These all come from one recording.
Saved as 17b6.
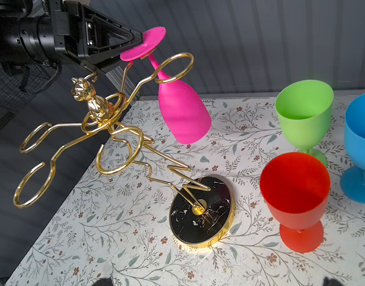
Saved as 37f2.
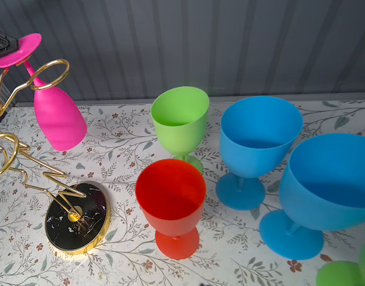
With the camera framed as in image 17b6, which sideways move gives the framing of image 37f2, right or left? Right
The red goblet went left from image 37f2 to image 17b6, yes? No
